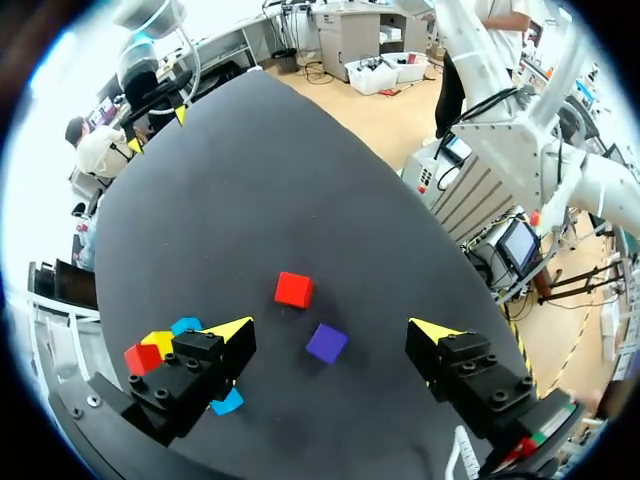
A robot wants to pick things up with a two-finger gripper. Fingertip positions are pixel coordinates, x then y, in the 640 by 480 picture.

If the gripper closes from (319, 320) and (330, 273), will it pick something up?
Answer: No

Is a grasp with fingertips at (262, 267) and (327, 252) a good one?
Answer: No

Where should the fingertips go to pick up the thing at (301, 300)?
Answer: [[275, 286], [320, 296]]

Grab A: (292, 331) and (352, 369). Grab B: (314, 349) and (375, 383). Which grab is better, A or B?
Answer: A

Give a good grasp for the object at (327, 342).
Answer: [[308, 328], [350, 352]]

